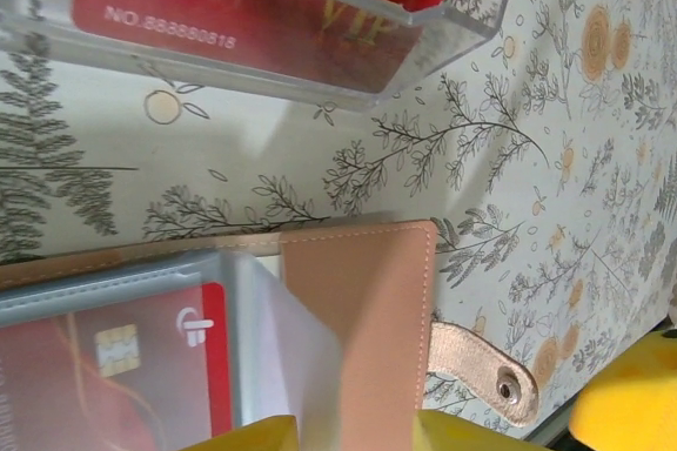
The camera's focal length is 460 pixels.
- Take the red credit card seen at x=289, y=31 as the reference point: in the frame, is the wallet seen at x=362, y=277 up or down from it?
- Down.
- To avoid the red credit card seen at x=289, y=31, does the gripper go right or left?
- Right.
